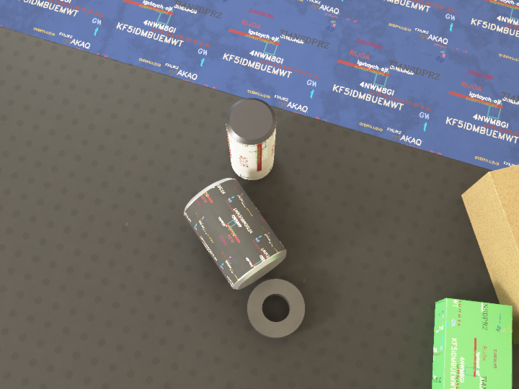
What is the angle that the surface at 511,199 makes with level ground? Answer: 0 degrees
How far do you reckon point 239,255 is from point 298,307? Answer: 4 in
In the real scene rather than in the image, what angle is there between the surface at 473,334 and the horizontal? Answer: 0 degrees
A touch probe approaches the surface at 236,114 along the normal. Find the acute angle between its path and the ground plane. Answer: 90 degrees
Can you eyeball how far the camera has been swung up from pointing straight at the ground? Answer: 16 degrees
